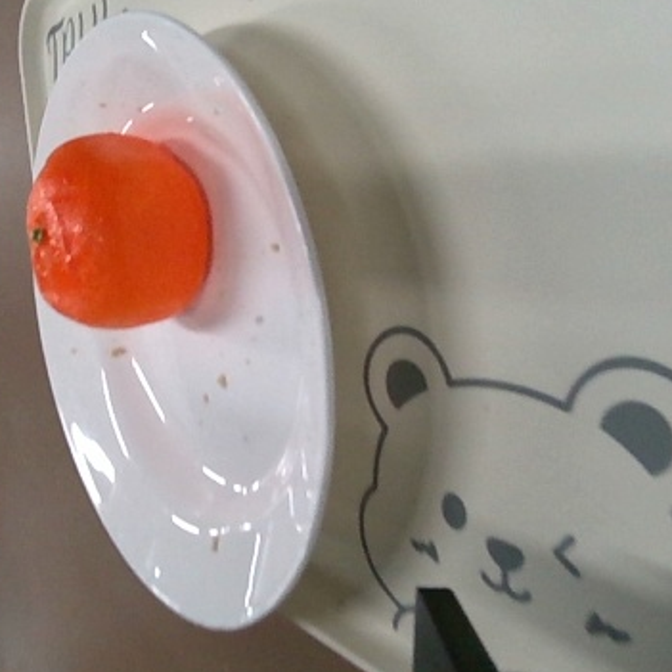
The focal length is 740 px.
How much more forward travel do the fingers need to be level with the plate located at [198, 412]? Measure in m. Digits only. 0.156
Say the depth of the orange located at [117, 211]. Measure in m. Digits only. 0.255
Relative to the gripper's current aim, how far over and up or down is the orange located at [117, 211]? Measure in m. left 0.034 / up 0.091
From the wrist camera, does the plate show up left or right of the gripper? left
